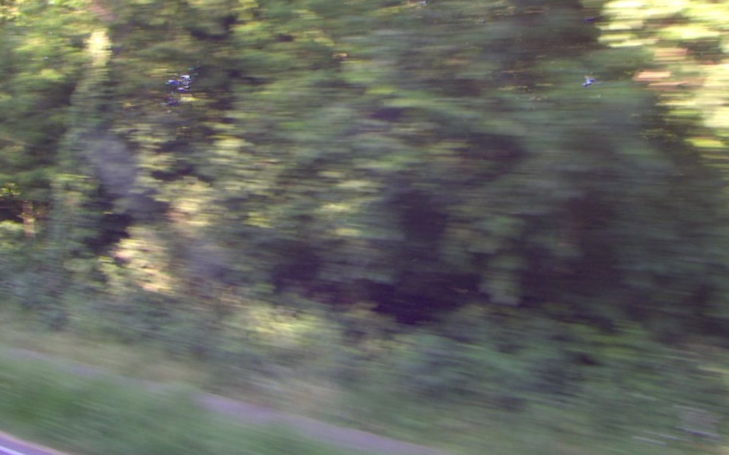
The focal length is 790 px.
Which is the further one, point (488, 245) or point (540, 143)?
point (488, 245)

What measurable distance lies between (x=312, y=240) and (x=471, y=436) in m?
3.95

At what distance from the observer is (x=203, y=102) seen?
1419 cm

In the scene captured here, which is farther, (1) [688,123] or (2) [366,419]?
(1) [688,123]

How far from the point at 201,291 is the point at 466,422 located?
499 cm

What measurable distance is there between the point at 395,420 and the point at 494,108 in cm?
387

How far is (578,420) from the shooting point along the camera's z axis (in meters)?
8.41

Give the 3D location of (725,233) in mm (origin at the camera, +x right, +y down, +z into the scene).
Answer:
(3775, 74, 8705)

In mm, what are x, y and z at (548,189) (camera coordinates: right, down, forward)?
(1891, -371, 8441)

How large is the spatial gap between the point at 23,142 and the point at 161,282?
5290 mm

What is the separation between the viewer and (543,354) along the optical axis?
8.69m

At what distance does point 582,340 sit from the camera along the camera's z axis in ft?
31.1

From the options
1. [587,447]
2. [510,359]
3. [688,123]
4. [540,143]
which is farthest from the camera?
[688,123]

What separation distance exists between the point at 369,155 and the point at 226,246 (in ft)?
14.6

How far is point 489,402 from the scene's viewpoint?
29.0ft

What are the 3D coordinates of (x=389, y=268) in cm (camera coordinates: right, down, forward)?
(29, 49, 969)

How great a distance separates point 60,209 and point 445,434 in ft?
27.1

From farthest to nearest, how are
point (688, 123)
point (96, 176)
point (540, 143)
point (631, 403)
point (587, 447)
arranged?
point (96, 176) → point (688, 123) → point (631, 403) → point (587, 447) → point (540, 143)

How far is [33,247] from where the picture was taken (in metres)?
14.5

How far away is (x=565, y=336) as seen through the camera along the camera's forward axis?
9785 mm

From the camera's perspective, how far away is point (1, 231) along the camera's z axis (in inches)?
614

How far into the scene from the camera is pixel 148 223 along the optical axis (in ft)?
44.0

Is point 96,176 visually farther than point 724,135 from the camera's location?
Yes
